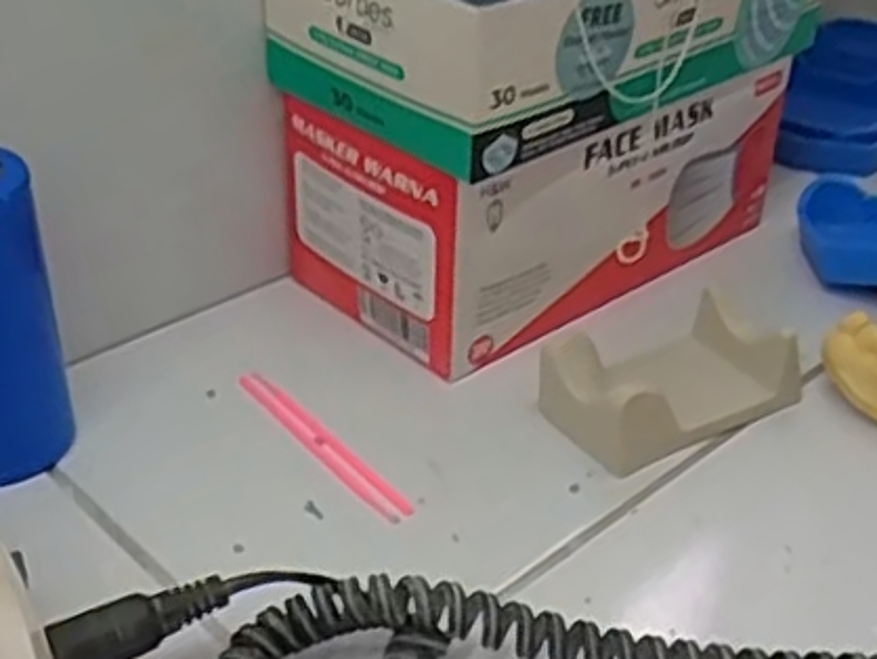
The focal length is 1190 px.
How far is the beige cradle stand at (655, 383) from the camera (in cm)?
43.8
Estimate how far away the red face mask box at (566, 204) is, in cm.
49.2
